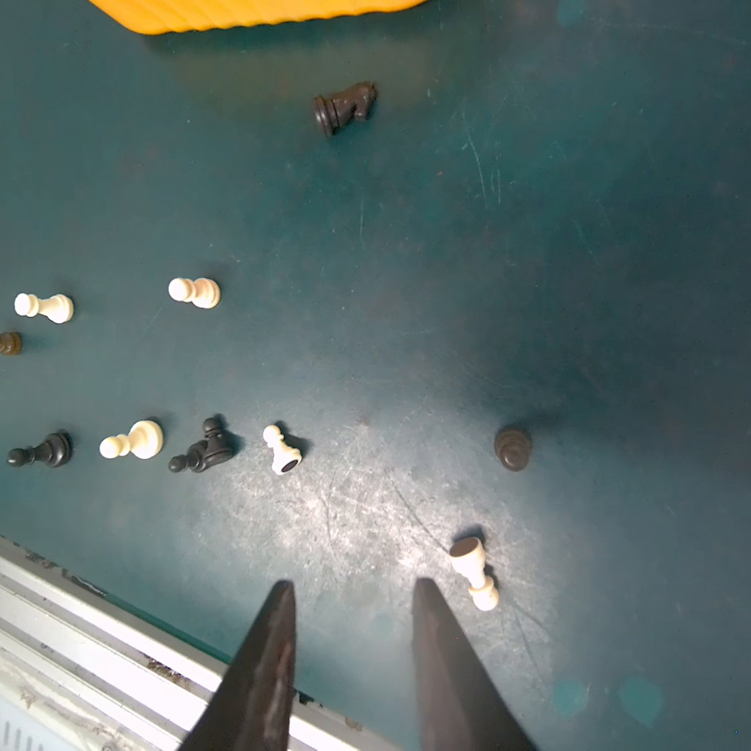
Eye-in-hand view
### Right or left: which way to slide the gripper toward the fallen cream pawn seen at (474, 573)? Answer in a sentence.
To grasp the fallen cream pawn seen at (474, 573), the jaws have to slide right.

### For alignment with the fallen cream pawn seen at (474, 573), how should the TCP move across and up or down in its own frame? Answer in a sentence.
The alignment correction needed for the fallen cream pawn seen at (474, 573) in gripper coordinates is 6.0 cm to the right and 7.5 cm down.

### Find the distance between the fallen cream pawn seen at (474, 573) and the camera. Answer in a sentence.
Looking through the camera, the fallen cream pawn seen at (474, 573) is about 19.1 cm away.

